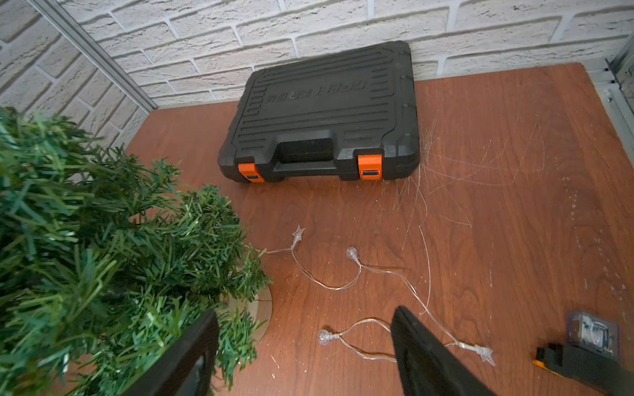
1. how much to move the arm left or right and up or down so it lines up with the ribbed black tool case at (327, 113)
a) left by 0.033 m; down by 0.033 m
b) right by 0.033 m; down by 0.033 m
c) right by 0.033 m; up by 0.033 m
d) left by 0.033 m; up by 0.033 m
c) right by 0.033 m; up by 0.033 m
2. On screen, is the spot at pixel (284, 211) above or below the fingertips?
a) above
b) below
a) above
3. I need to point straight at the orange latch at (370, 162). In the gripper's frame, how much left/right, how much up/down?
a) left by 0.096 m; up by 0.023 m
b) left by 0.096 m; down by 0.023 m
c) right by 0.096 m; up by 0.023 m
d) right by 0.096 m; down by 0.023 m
d) right by 0.096 m; down by 0.023 m
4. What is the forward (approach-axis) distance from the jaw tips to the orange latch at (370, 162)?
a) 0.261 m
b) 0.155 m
a) 0.261 m
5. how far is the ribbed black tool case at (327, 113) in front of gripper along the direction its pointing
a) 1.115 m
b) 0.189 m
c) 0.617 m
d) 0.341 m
d) 0.341 m
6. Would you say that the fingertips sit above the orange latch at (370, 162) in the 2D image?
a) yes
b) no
b) no
